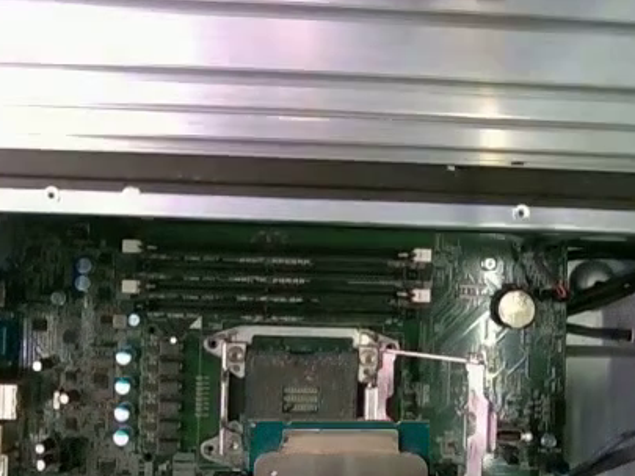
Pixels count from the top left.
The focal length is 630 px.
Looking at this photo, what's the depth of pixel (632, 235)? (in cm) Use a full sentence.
Pixel (632, 235) is at a depth of 19.7 cm.
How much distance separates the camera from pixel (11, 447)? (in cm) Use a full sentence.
The depth of pixel (11, 447) is 30.3 cm.
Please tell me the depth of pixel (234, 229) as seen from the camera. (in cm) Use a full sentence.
The camera is separated from pixel (234, 229) by 32.8 cm.
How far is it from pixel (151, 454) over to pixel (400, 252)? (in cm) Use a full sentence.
The straight-line distance between pixel (151, 454) and pixel (400, 252) is 16.8 cm.
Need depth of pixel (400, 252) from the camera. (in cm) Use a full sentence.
The depth of pixel (400, 252) is 33.0 cm.
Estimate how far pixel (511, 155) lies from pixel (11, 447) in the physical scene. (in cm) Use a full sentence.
Going straight from pixel (11, 447) to pixel (511, 155) covers 31.3 cm.
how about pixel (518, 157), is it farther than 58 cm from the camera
No
